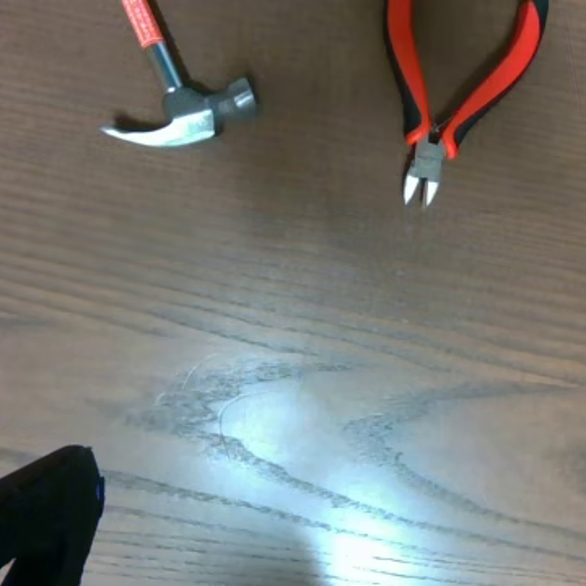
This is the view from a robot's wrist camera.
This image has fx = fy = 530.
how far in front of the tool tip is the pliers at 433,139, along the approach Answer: around 17.3 centimeters
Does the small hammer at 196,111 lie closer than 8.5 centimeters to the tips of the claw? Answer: nope
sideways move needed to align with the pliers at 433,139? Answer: right: 3.3 centimeters
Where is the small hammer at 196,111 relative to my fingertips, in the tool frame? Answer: left: 7.0 centimeters, then up: 4.3 centimeters, then forward: 16.5 centimeters
